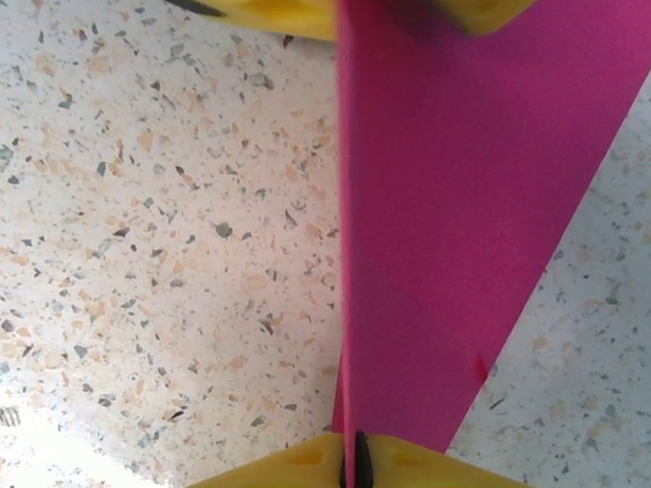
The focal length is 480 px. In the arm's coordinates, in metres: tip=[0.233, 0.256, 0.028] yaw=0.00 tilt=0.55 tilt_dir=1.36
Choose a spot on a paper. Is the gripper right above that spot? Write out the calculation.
Paper: at (475, 138)
Where the gripper would land: (344, 434)
Offset right in the picture ≈ 0.032 m
Offset up in the picture ≈ 0.070 m
Picture right, in the arm's axes = (cos(yaw), sin(yaw)) = (cos(0.00), sin(0.00)) = (1.000, 0.000)
Picture up, in the arm's axes = (-sin(yaw), cos(yaw)) = (0.000, 1.000)
Move = offset right × picture right + offset up × picture up = 0.032 × (1.000, 0.000) + 0.070 × (0.000, 1.000) = (0.032, 0.070) m
Goal = tip + move = (0.233, 0.256) + (0.032, 0.070) = (0.265, 0.326) m
Length of the move = √(0.032² + 0.070²) = 0.077 m
Lined up (within 0.02 m)? 0.077 ≥ 0.02, so no
